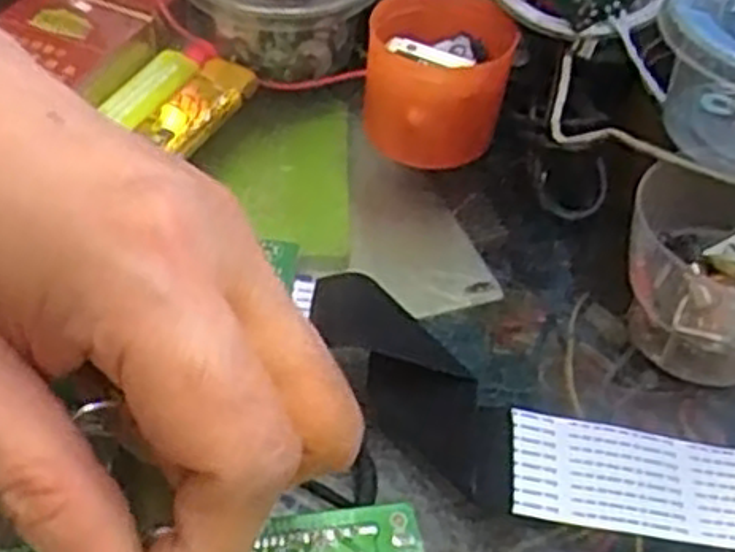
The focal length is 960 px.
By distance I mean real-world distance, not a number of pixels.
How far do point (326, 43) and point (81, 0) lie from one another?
102 millimetres

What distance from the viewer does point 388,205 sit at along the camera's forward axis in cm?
39.6

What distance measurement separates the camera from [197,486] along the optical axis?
0.166 meters

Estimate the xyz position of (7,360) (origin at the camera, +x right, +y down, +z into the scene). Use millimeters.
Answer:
(-69, 16, 178)

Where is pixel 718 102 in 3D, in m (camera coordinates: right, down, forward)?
(0.110, -0.055, 0.315)

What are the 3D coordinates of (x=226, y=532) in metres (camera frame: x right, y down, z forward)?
(-0.025, 0.046, 0.169)

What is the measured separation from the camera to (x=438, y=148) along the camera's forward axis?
355mm

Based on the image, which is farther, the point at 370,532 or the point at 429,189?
the point at 429,189

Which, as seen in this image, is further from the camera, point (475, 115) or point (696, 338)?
point (475, 115)

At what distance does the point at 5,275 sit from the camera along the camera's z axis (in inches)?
6.57

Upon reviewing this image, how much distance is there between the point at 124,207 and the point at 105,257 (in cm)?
1.1

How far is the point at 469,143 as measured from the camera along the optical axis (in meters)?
0.356

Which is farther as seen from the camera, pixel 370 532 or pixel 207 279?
pixel 370 532

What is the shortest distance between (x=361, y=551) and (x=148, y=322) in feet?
0.303

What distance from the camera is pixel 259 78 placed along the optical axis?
38.1cm

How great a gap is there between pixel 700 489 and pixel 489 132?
156 mm

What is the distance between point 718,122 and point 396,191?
130 millimetres

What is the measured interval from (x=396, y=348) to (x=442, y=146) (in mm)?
112

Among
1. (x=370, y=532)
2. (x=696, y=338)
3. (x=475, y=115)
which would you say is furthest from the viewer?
(x=475, y=115)

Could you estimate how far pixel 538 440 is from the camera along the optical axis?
27.0cm

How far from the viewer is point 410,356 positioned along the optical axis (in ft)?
0.879

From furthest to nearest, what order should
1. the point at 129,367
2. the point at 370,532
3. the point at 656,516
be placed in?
the point at 656,516, the point at 370,532, the point at 129,367

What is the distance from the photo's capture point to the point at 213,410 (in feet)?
0.527
